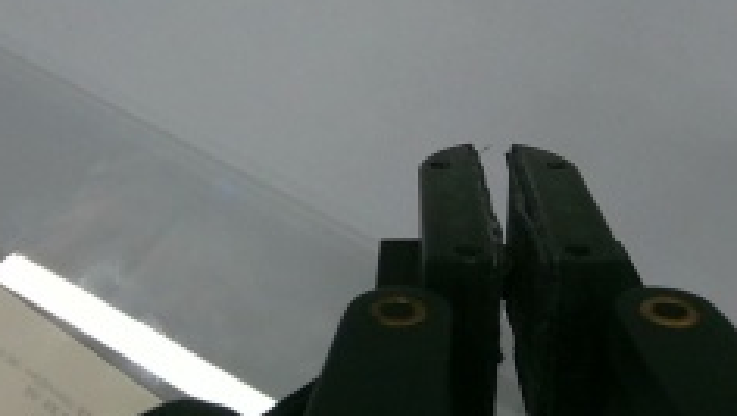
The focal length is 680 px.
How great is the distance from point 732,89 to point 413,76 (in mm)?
85

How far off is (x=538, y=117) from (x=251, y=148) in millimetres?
77

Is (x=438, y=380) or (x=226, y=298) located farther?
(x=226, y=298)

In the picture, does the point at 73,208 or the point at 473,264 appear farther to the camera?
the point at 73,208

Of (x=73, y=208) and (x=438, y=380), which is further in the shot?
(x=73, y=208)

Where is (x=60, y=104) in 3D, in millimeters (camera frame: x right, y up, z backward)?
(-86, 30, -198)

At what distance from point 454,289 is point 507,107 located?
4.22 inches

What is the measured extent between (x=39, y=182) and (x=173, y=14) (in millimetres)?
60

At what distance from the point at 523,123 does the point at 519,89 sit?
1.0 centimetres

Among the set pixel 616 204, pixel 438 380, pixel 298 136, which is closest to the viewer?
pixel 438 380

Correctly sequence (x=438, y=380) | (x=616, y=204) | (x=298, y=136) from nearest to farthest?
(x=438, y=380) < (x=616, y=204) < (x=298, y=136)

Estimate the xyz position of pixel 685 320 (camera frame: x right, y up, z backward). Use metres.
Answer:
(0.034, -0.012, -0.070)

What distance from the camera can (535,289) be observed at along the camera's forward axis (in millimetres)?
86

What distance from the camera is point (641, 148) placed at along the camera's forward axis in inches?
6.56

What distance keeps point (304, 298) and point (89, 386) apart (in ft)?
0.18

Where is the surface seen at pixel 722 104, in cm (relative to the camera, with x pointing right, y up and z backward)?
(9.2, 2.7, -16.7)

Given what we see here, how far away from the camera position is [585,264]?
0.251 feet

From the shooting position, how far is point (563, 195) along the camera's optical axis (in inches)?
3.57

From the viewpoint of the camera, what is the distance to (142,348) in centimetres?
17.1

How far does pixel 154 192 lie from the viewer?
0.605ft

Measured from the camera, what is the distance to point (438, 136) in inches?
6.96

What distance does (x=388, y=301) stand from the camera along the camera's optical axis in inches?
2.93

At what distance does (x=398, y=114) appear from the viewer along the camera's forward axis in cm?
18.1
